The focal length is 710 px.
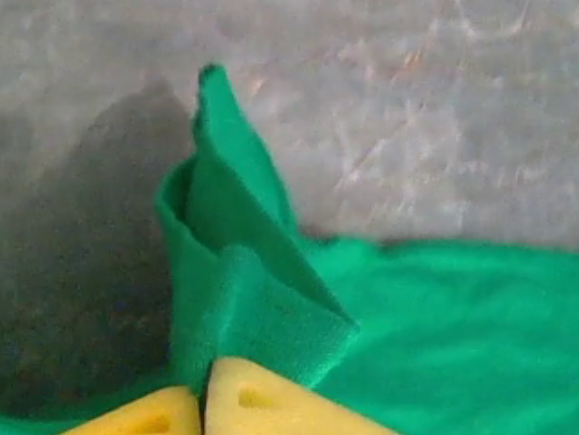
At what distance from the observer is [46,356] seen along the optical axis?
24.5cm

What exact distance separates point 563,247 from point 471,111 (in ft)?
0.248

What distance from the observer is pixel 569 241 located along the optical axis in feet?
1.090

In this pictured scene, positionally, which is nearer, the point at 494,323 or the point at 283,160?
the point at 283,160

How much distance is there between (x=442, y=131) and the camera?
0.301m

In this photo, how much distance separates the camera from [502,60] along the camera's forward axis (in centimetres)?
31.0

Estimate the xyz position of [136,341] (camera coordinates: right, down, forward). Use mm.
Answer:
(-55, 45, 258)

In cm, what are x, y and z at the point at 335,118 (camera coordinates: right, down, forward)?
(1.8, -3.9, 28.0)

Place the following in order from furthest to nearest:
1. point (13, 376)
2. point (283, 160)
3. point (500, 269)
1. point (500, 269)
2. point (283, 160)
3. point (13, 376)

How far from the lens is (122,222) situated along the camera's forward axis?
25.0 cm

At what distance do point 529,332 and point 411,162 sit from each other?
9.2 cm

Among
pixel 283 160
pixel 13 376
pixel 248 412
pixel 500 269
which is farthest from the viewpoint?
pixel 500 269

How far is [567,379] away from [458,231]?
82 mm

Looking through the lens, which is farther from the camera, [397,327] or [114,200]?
[397,327]

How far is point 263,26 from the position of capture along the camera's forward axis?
26.4 cm

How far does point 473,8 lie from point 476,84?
3.2 centimetres

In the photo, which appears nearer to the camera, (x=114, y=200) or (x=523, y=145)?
(x=114, y=200)

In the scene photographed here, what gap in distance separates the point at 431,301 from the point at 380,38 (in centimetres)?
10.7

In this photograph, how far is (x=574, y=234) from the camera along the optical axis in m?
0.333

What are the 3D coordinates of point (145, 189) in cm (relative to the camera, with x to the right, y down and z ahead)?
(-5.2, -1.0, 25.3)

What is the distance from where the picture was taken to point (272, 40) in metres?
0.267

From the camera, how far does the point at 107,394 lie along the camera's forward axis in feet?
0.835

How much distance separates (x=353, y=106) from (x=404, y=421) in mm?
127
